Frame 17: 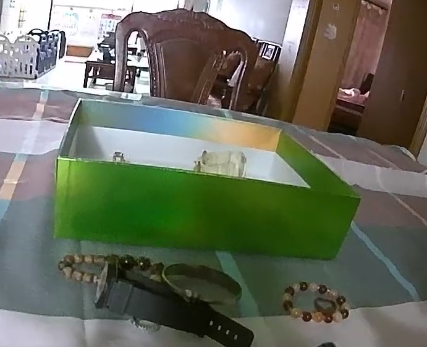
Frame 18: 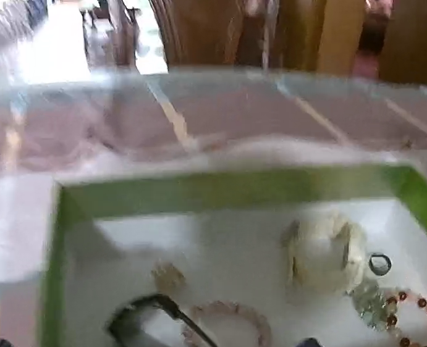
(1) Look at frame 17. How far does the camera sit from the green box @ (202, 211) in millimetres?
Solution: 309 millimetres
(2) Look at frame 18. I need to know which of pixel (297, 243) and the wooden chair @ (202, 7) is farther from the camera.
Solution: the wooden chair @ (202, 7)
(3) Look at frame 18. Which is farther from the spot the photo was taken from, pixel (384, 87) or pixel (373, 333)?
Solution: pixel (384, 87)
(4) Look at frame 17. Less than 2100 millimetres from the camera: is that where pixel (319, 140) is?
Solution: yep
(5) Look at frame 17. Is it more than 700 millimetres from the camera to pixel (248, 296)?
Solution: nope
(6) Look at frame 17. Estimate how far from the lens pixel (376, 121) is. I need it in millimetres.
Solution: 3362 millimetres
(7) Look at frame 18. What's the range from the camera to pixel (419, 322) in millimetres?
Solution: 240 millimetres
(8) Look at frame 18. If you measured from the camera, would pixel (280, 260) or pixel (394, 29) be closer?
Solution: pixel (280, 260)
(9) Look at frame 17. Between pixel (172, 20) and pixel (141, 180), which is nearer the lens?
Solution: pixel (141, 180)
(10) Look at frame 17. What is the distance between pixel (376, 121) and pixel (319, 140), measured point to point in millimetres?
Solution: 2840 millimetres
